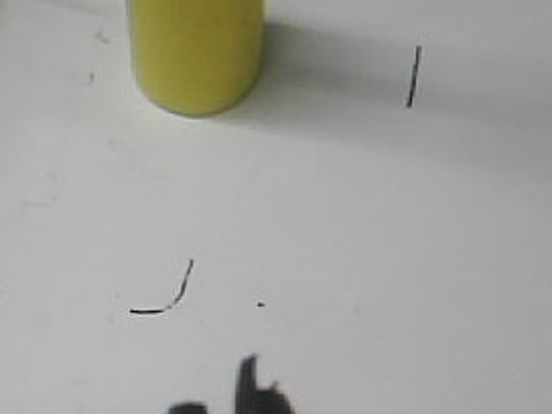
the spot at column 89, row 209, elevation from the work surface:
0 mm
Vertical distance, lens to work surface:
393 mm
